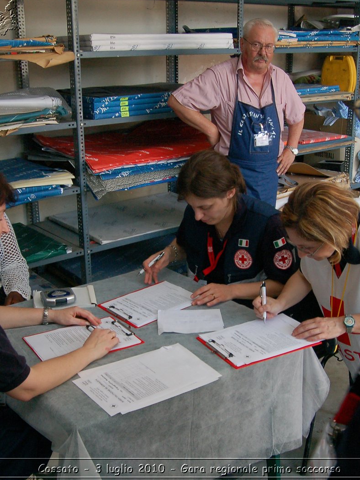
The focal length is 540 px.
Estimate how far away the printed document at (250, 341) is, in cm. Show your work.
Edges: (197, 338), (318, 344)
Actual size ≈ 38.8 cm
Size in pixels = √((318 - 197)² + (344 - 338)²) = 121 px
Distance = focal length × actual size / size in pixels = 540 × 38.8 / 121 = 173.2 cm
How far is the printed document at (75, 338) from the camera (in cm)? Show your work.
Edges: (23, 338), (143, 342)
Actual size ≈ 39.3 cm
Size in pixels = √((143 - 23)² + (342 - 338)²) = 120 px
Distance = focal length × actual size / size in pixels = 540 × 39.3 / 120 = 176.8 cm
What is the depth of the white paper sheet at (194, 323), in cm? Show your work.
Edges: (157, 322), (223, 321)
Actual size ≈ 22.8 cm
Size in pixels = √((223 - 157)² + (322 - 321)²) = 66 px
Distance = focal length × actual size / size in pixels = 540 × 22.8 / 66 = 186.5 cm
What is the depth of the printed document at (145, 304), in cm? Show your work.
Edges: (99, 306), (191, 293)
Actual size ≈ 35.3 cm
Size in pixels = √((191 - 99)² + (306 - 293)²) = 93 px
Distance = focal length × actual size / size in pixels = 540 × 35.3 / 93 = 205.0 cm
